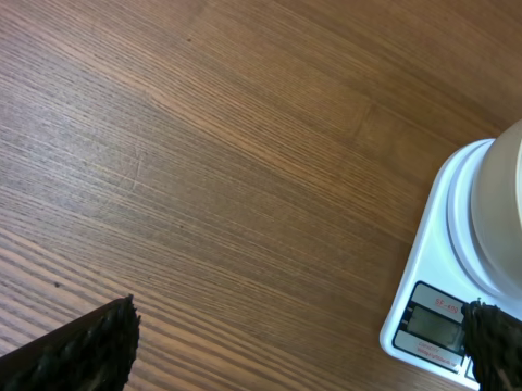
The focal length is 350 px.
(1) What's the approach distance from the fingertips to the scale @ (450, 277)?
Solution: Looking down the gripper's axis, the fingertips are behind the scale @ (450, 277) by 15.8 centimeters.
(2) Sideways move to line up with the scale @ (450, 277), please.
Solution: The left-right offset of the scale @ (450, 277) with respect to the end effector is 11.6 centimeters to the right.
